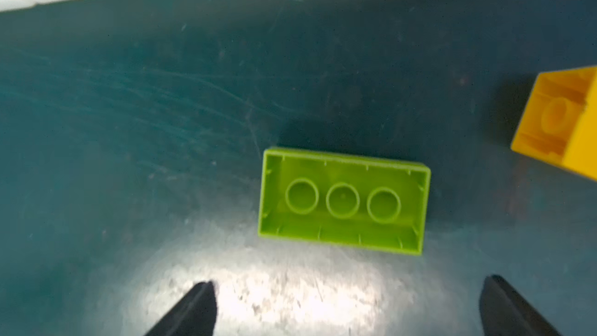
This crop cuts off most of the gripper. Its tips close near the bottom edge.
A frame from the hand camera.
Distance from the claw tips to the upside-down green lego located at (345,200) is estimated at 4 cm.
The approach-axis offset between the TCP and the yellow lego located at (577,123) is 3 cm.
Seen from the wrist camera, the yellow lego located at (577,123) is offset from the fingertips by 7 cm right.
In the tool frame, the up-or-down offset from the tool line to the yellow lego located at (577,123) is 5 cm up.
